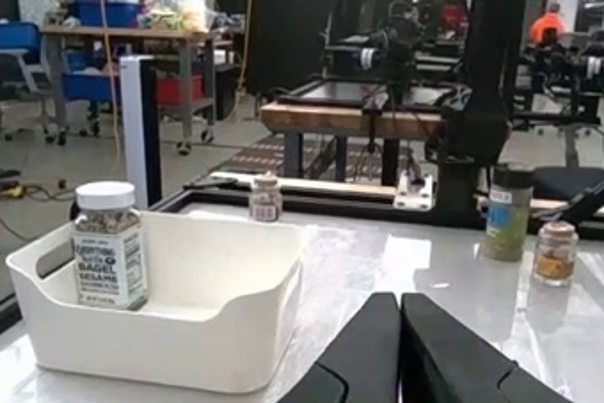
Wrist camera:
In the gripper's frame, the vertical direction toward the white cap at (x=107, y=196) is down.
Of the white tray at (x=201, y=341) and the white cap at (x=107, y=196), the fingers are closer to the white tray.
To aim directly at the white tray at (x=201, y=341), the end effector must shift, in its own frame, down.
